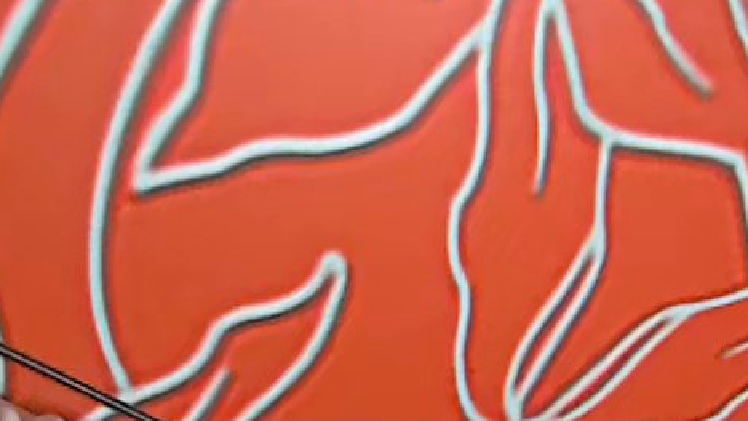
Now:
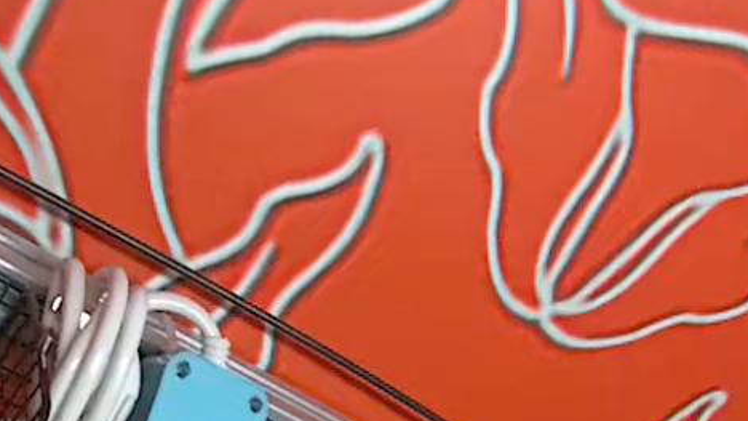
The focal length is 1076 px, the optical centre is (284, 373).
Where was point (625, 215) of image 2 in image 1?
[597, 329]
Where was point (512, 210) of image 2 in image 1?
[480, 328]
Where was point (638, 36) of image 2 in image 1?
[612, 149]
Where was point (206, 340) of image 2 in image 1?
out of view
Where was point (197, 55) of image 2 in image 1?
[144, 174]
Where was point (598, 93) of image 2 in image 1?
[571, 207]
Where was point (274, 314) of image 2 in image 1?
out of view
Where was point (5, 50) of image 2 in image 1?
out of view
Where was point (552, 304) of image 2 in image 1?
out of view
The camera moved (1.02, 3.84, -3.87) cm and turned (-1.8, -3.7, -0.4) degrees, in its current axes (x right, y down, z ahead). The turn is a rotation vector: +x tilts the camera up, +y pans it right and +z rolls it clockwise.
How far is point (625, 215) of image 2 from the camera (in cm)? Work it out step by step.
Same point in image 1: (597, 329)
Lens distortion: small, but non-square pixels can throw off triangulation
Estimated depth ~ 51.9 cm
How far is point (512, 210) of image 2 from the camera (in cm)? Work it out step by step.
Same point in image 1: (480, 328)
Lens distortion: small, but non-square pixels can throw off triangulation
Estimated depth ~ 50.2 cm
